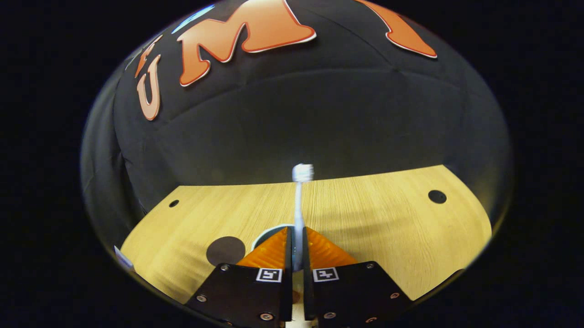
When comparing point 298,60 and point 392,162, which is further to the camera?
point 392,162

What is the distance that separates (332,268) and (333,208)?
0.741ft

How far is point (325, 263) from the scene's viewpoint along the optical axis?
0.078m

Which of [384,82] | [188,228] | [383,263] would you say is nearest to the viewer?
[383,263]

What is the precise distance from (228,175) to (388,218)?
1.478 ft

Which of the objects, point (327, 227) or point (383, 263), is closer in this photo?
point (383, 263)

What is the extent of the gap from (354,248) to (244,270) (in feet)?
0.625

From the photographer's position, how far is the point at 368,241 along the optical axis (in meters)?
0.185

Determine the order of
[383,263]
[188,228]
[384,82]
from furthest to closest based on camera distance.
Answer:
[188,228] > [384,82] > [383,263]

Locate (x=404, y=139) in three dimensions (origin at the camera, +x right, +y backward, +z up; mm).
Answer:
(264, -268, 76)

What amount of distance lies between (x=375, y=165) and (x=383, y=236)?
21.0 centimetres

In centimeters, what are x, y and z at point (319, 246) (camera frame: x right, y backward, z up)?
(2.2, -10.4, -7.4)

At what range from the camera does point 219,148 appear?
0.373 meters

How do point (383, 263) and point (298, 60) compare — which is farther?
point (298, 60)

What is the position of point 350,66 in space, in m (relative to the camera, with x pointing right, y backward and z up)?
(0.109, -0.196, 0.218)

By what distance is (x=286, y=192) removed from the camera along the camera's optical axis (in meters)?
0.375

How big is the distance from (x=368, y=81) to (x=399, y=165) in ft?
0.831

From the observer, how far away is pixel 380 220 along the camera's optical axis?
0.216m

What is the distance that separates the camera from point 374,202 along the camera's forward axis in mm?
263

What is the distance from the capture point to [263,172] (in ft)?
1.328

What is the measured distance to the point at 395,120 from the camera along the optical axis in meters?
0.246

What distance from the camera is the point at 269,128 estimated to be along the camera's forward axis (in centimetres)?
31.5

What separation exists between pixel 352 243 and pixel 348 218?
0.205ft
